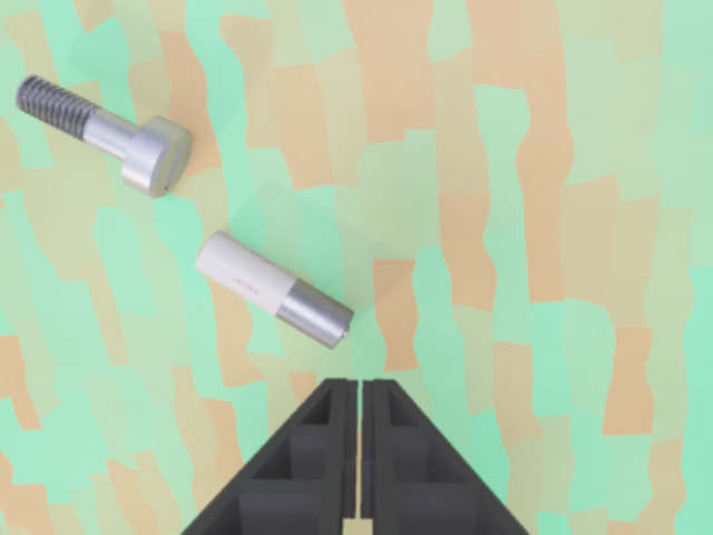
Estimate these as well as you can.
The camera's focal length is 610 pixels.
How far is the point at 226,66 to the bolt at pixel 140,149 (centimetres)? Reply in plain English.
The vector from the point at 226,66 to the bolt at pixel 140,149 has a length of 3.6 cm.

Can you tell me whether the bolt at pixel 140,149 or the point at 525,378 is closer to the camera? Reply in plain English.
Between the bolt at pixel 140,149 and the point at 525,378, the one that comes first in depth is the bolt at pixel 140,149.

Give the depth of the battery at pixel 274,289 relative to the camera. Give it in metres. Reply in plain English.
Along the camera's viewing axis, the battery at pixel 274,289 is 0.184 m out.

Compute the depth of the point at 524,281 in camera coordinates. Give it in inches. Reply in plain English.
The distance from the camera to the point at 524,281 is 7.3 in.

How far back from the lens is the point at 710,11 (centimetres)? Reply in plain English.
In this image, the depth of the point at 710,11 is roughly 15.3 cm.

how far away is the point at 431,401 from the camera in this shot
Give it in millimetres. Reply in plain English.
The estimated depth of the point at 431,401 from the camera is 203 mm.

